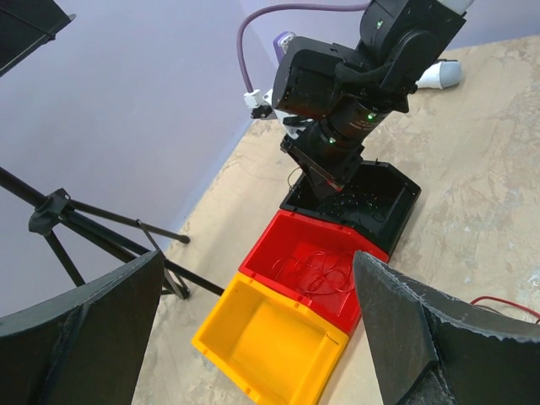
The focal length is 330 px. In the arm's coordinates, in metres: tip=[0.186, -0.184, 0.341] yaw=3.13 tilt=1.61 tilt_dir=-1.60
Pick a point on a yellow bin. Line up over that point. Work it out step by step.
Yellow bin: at (278, 350)
Going straight down, the gripper lands: below the picture
Gap right in the picture ≈ -0.158 m
Gap up in the picture ≈ 0.091 m
Picture right, in the arm's axes = (cos(yaw), sin(yaw)) = (cos(3.13), sin(3.13)) = (-1.000, 0.012)
Picture up, in the arm's axes = (-sin(yaw), cos(yaw)) = (-0.012, -1.000)
Move = gap right × picture right + gap up × picture up = -0.158 × (-1.000, 0.012) + 0.091 × (-0.012, -1.000) = (0.157, -0.093) m
Target = tip + move = (0.186, -0.184) + (0.157, -0.093) = (0.343, -0.277) m
Length of the move = √(0.157² + (-0.093)²) = 0.182 m
Lined up already (within 0.02 m)? 0.182 ≥ 0.02, so no
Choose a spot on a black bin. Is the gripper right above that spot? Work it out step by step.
Black bin: at (374, 206)
Going straight down, the gripper lands: below the picture
Gap right in the picture ≈ 0.027 m
Gap up in the picture ≈ 0.287 m
Picture right, in the arm's axes = (cos(yaw), sin(yaw)) = (cos(3.13), sin(3.13)) = (-1.000, 0.012)
Picture up, in the arm's axes = (-sin(yaw), cos(yaw)) = (-0.012, -1.000)
Move = gap right × picture right + gap up × picture up = 0.027 × (-1.000, 0.012) + 0.287 × (-0.012, -1.000) = (-0.030, -0.287) m
Target = tip + move = (0.186, -0.184) + (-0.030, -0.287) = (0.156, -0.471) m
Length of the move = √((-0.030)² + (-0.287)²) = 0.289 m
Lined up (within 0.02 m)? 0.289 ≥ 0.02, so no
